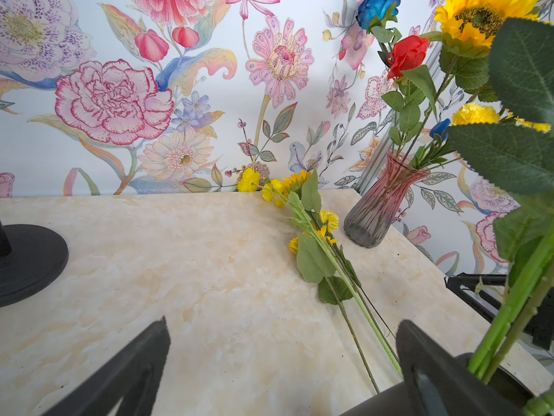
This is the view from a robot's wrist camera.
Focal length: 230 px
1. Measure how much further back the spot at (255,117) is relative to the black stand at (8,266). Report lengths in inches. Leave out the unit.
9.0
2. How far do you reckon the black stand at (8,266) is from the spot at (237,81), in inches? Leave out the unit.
16.2
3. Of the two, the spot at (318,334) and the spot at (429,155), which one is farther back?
spot at (429,155)
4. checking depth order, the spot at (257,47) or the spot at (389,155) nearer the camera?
spot at (257,47)
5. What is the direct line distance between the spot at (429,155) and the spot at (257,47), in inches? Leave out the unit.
15.0
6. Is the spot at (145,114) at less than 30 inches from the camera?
Yes.
